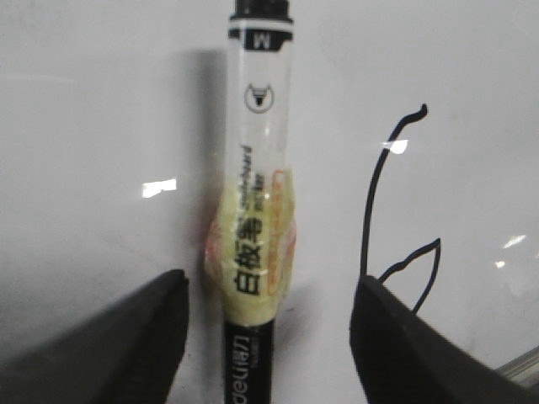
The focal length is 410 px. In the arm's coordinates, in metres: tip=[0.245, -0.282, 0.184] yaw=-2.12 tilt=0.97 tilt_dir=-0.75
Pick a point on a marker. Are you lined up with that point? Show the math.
Marker: at (251, 240)
Spot straight below the gripper: (268, 303)
Error right in the image ≈ -0.010 m
Error up in the image ≈ 0.009 m
Image right, in the arm's axes = (cos(yaw), sin(yaw)) = (cos(-2.12), sin(-2.12)) = (-0.522, -0.853)
Image up, in the arm's axes = (-sin(yaw), cos(yaw)) = (0.853, -0.522)
Move = error right · image right + error up · image up = -0.010 · (-0.522, -0.853) + 0.009 · (0.853, -0.522) = (0.013, 0.004) m
New position = tip + move = (0.245, -0.282) + (0.013, 0.004) = (0.258, -0.278) m
Length of the move = √(0.013² + 0.004²) = 0.014 m
Lined up (within 0.02 m)? 0.014 < 0.02, so yes
